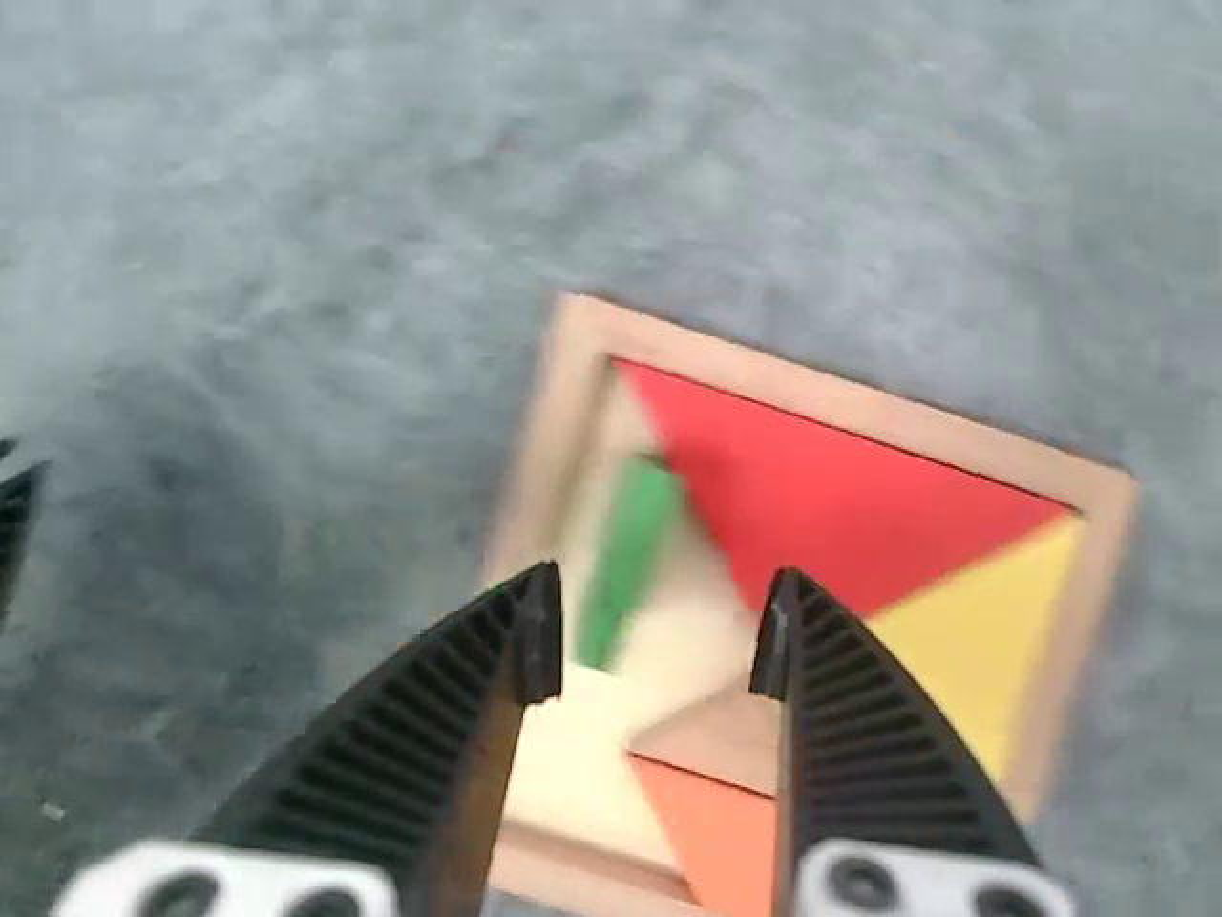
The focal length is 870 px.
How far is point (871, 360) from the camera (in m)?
0.18
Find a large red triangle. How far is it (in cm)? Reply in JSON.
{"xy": [791, 491], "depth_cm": 17.4}
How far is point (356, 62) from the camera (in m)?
0.18
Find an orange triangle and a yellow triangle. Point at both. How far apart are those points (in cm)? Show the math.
Orange triangle: at (718, 826), depth ~ 17.8 cm
Yellow triangle: at (969, 635), depth ~ 17.4 cm
Offset across the image ~ 6.4 cm
Depth offset = 17.8 - 17.4 = 0.4 cm
Total distance = sqrt(offset across the image**2 + depth offset**2) = sqrt(6.4**2 + 0.4**2) = 6.4 cm
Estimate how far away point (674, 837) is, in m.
0.18
